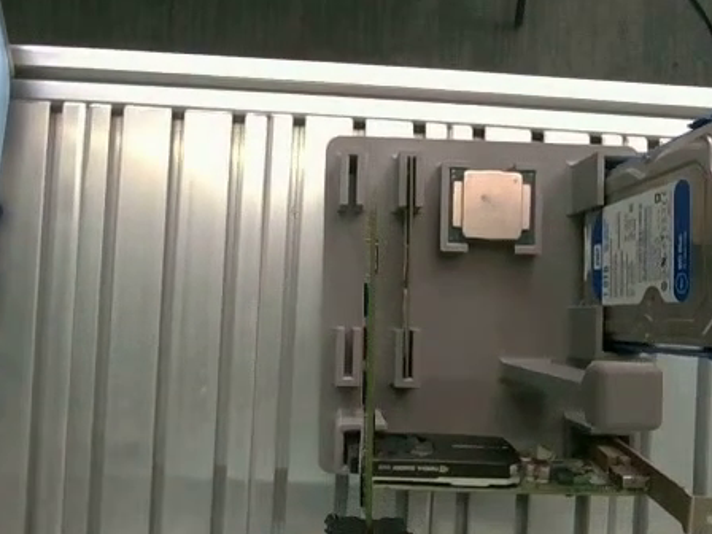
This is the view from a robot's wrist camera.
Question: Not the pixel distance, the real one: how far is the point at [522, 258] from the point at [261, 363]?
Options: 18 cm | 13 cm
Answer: 18 cm

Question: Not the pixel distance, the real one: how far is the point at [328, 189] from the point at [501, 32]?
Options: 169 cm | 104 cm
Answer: 104 cm

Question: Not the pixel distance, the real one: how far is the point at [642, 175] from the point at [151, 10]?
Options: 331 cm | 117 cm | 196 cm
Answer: 117 cm

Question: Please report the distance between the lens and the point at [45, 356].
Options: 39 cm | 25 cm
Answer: 39 cm

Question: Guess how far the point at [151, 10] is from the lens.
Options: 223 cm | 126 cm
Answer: 126 cm

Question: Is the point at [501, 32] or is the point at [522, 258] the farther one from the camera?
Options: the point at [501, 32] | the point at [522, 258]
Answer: the point at [501, 32]

